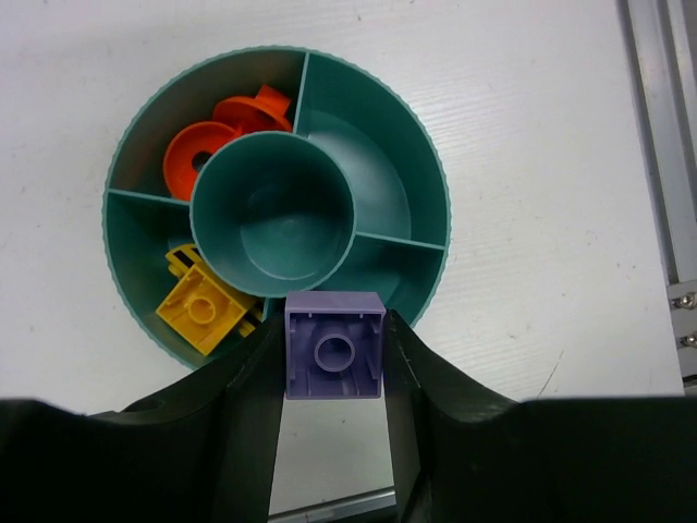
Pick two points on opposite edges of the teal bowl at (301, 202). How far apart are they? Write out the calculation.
Actual size ≈ 14.9 cm
Edges: (104, 231), (441, 164)
Size in the image = √((441 - 104)² + (231 - 164)²) = 344 px
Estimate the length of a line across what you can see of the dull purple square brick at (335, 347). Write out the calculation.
Actual size ≈ 3.4 cm
Edges: (335, 292), (335, 398)
Size in the image = 398 - 292 = 106 px
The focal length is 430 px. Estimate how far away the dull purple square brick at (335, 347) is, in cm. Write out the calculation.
Distance = focal length · actual size / size in the image = 430 · 3.4 / 106 = 13.8 cm
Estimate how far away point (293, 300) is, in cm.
14.1
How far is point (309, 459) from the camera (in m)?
0.28
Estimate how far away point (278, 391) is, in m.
0.12
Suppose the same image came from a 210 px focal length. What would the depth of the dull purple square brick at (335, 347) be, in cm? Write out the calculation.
Distance = focal length · actual size / size in the image = 210 · 3.4 / 106 = 6.7 cm
